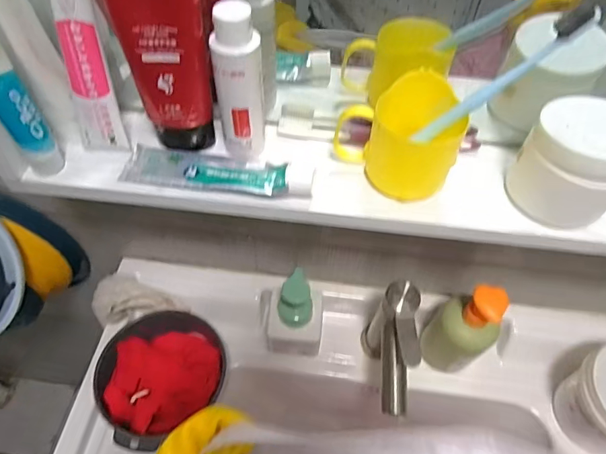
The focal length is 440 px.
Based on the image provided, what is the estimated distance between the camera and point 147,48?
32.2 cm

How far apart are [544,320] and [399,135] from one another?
0.473 m

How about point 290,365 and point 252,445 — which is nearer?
point 252,445

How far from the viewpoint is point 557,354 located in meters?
0.651

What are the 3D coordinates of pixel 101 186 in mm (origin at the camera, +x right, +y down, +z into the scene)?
(-175, -35, 381)

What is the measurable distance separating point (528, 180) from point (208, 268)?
0.467 metres

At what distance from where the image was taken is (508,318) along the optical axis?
0.647 m

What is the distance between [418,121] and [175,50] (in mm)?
190

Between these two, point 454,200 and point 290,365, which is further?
point 290,365

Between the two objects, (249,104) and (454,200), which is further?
(454,200)

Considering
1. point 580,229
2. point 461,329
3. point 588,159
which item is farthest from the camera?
point 461,329

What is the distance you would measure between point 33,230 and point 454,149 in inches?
24.52

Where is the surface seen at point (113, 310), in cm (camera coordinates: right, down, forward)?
(-26.4, 11.6, 61.4)

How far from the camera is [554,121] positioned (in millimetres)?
332

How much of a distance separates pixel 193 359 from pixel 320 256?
0.236m

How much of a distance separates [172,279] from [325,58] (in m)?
0.402

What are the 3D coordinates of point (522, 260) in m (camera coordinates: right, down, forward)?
(0.343, 0.052, 0.697)

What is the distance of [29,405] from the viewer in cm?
137.3

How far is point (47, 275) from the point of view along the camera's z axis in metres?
0.664

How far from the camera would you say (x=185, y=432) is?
0.332 meters

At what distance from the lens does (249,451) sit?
0.324 m

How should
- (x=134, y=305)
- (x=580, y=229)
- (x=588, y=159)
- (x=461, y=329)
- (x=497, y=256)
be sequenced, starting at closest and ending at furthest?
(x=588, y=159) → (x=580, y=229) → (x=461, y=329) → (x=134, y=305) → (x=497, y=256)

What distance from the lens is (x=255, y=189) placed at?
0.362 meters
